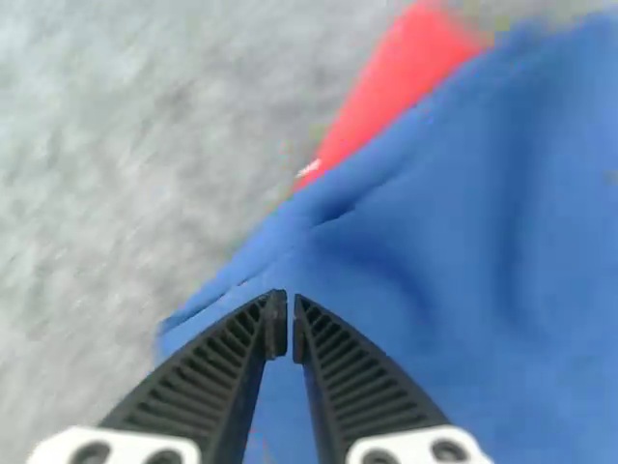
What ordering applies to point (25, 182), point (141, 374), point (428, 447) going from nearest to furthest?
1. point (428, 447)
2. point (25, 182)
3. point (141, 374)

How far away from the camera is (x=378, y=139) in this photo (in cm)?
20.1

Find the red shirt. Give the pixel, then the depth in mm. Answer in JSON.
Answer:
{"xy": [406, 87], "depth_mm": 201}

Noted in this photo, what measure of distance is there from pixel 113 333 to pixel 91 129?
0.094 m

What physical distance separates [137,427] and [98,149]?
144 millimetres

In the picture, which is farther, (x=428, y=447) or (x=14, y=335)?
(x=14, y=335)

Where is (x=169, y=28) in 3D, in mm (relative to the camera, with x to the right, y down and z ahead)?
(-62, -85, 181)

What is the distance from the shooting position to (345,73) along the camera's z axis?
196mm

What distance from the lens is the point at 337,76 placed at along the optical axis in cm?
19.6

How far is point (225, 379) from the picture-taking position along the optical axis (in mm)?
93

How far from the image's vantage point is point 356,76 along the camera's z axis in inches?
7.74

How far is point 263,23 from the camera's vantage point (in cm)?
18.6

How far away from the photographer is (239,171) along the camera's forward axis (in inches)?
7.82

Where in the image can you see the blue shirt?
(463, 291)

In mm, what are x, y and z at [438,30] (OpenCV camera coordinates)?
(54, -91, 197)

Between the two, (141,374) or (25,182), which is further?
(141,374)

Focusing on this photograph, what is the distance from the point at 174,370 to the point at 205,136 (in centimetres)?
12.4

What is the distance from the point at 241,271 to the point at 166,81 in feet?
0.295

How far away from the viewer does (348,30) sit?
19.2 centimetres
